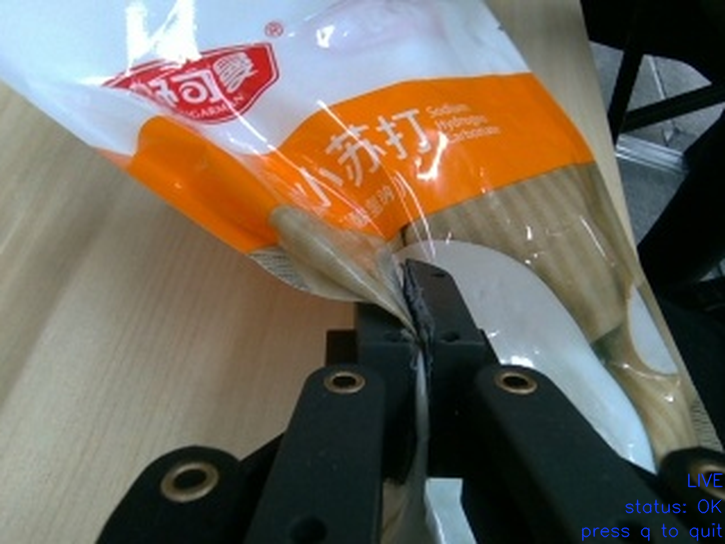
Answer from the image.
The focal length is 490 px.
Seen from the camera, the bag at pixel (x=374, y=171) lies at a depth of 126 mm.
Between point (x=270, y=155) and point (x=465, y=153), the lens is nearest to point (x=270, y=155).
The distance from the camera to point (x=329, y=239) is 95 mm.
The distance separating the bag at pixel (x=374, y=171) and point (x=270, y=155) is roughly 30 mm.
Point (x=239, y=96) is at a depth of 109 mm.
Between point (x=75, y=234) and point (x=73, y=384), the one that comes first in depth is point (x=73, y=384).
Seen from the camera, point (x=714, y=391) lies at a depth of 231 mm.
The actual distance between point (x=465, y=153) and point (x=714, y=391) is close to 190 mm.
